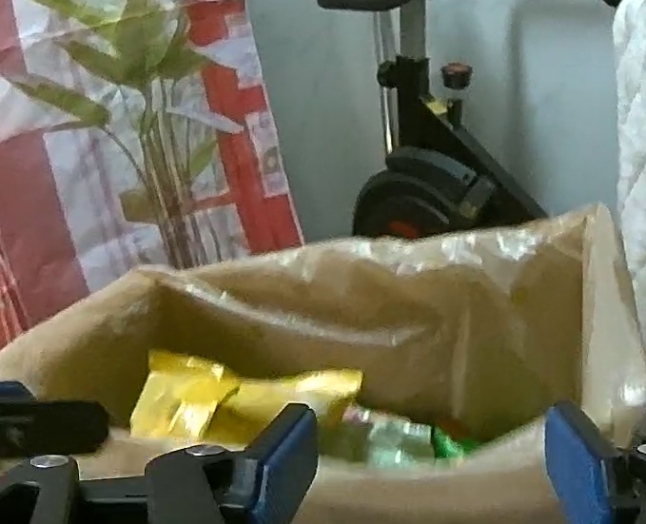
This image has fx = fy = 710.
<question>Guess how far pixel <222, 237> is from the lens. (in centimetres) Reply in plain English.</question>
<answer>Along the camera's viewing axis, pixel <222, 237> is 131.2 centimetres out.</answer>
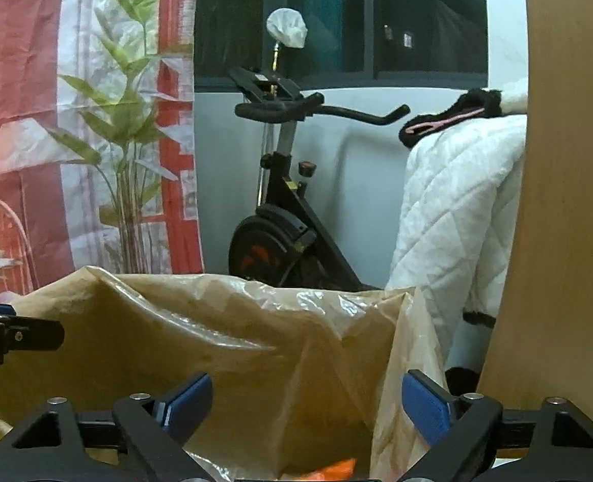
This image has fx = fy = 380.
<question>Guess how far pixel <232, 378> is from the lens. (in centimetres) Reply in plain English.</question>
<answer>Along the camera's viewing axis, pixel <232, 378> is 32.4 centimetres out.</answer>
